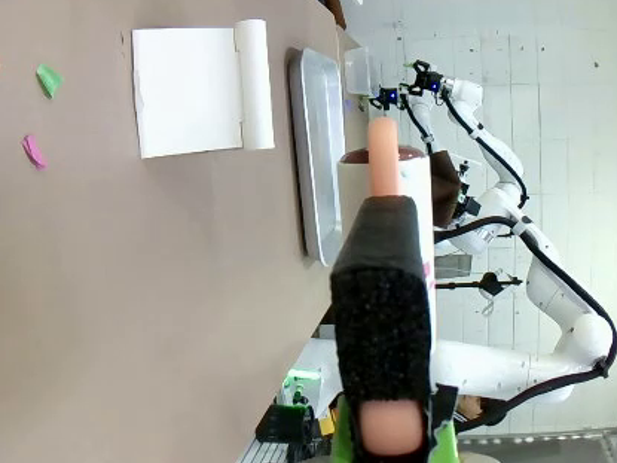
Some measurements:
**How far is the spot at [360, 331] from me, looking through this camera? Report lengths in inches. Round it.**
Approx. 4 inches.

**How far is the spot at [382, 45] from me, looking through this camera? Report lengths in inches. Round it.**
Approx. 150 inches.

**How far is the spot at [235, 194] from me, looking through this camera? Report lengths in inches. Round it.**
Approx. 24 inches.

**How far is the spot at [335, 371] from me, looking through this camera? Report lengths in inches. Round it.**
Approx. 45 inches.

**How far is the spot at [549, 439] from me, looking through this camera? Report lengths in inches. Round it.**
Approx. 157 inches.

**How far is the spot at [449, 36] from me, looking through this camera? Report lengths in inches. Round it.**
Approx. 144 inches.

